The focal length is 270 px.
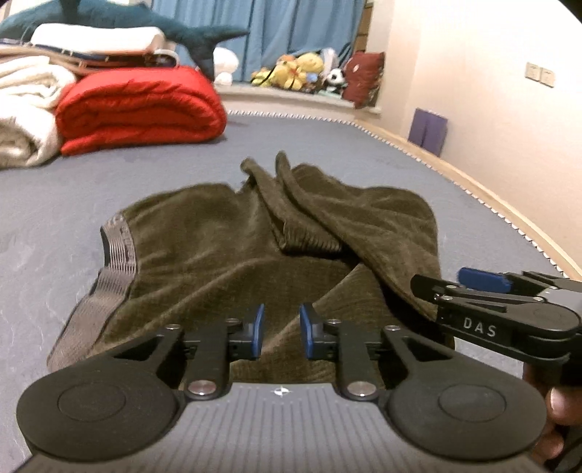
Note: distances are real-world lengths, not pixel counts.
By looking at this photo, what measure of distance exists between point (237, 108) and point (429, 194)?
3.333ft

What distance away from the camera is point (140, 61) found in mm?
654

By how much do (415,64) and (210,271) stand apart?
1.751 m

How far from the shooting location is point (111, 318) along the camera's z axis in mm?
221

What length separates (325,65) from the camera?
1428 mm

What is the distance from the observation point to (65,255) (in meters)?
0.320

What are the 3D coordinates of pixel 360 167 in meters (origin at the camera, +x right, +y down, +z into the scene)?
(0.233, -0.232, 0.795)

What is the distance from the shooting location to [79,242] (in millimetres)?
349

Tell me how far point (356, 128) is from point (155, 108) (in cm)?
104.9

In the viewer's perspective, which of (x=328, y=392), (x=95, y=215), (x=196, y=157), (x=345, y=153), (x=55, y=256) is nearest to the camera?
(x=328, y=392)

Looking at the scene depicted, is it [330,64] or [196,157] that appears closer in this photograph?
[196,157]

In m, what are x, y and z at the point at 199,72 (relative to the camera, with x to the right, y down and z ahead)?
(-0.300, -0.608, 0.801)

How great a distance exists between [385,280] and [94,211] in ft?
1.653

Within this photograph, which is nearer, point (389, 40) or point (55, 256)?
point (55, 256)

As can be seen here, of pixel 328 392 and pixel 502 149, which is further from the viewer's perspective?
pixel 502 149

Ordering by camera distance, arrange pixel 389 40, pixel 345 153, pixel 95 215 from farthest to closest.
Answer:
pixel 389 40 → pixel 345 153 → pixel 95 215

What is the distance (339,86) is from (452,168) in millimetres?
901

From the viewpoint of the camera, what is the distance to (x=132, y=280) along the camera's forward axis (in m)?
0.266

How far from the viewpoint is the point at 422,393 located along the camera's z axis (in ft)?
0.177

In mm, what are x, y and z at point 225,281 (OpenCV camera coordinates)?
(-60, 38, 274)

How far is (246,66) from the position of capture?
1597mm

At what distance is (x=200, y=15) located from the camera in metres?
1.306

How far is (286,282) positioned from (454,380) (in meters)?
0.258
